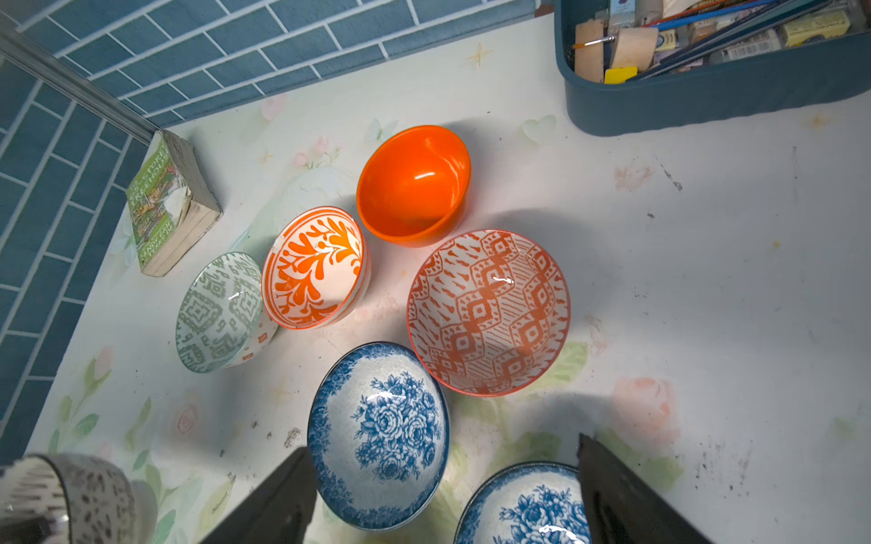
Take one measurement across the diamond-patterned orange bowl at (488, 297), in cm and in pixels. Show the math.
Physical size ~ 11.6 cm
Edges: (407, 313), (570, 313)
Size in the image = 570 - 407 = 163 px
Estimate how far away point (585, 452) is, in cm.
9.1
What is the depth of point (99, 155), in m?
0.581
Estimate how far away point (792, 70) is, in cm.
21.3
